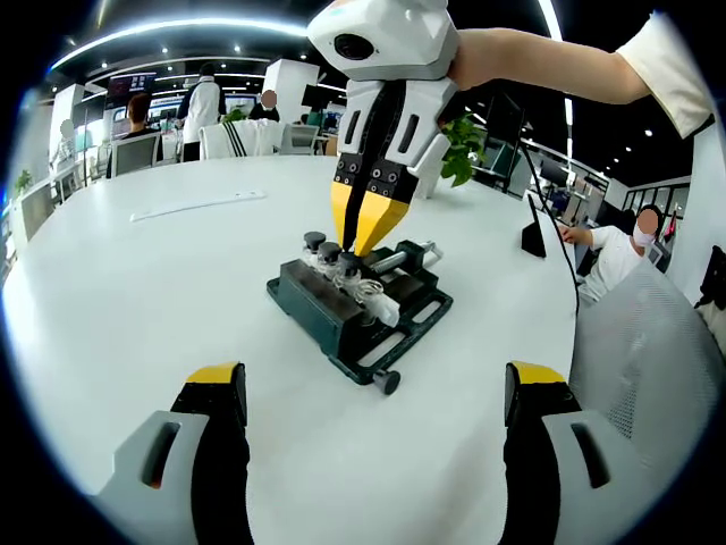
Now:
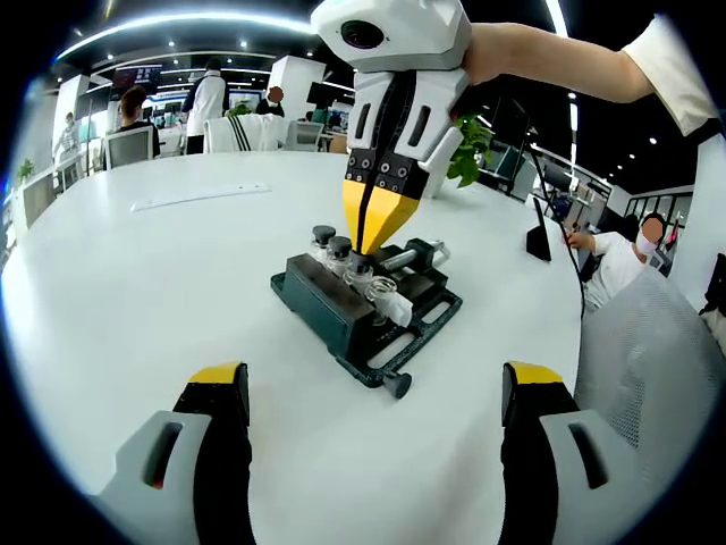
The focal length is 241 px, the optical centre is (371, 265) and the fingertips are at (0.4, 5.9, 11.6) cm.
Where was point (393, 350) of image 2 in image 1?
[383, 349]
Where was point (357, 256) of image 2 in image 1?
[346, 260]
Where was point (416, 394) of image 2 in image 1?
[407, 391]
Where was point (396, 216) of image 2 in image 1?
[387, 219]
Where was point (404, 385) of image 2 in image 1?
[392, 382]
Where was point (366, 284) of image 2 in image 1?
[355, 287]
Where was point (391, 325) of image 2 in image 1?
[381, 325]
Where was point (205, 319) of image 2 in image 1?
[204, 324]
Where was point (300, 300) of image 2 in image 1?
[293, 303]
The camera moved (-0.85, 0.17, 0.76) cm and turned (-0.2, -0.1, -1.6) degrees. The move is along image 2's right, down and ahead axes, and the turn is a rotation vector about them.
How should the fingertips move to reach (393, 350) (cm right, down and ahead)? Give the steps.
In image 1: (383, 349)
Lens distortion: small
With the camera's turn undone = (383, 349) rotated by (0.2, 0.1, 1.6) degrees = (381, 348)
Disparity in x = 381 - 393 = -12 px
Pixels from centre = 381 - 371 = 10 px
Depth = (focal length * move right - pixels from centre * move ahead) / disparity = (241 * (-0.85) - 10 * 0.76) / (-12) = (-204.85 - 7.6) / (-12) = -212.45 / (-12) = 17.7 cm
Right of the camera ~ 1.7 cm
Down from the camera ~ 6.6 cm
From the fingertips = (right, down, depth) - fingertips = (1.7, 6.6, 17.7) - (0.4, 5.9, 11.6) = (1.3, 0.7, 6.1) cm
If I closed now, would that point be between the fingertips? no
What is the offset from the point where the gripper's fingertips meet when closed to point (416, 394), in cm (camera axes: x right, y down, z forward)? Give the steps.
In image 1: (407, 391)
Lens distortion: too large to triangulate
Estimated depth ~ 14.6 cm
Right of the camera ~ 3.1 cm
Down from the camera ~ 8.8 cm
From the fingertips = (right, down, depth) - fingertips = (3.1, 8.8, 14.6) - (0.4, 5.9, 11.6) = (2.7, 2.9, 3.0) cm
If I closed now, would that point be between the fingertips? no
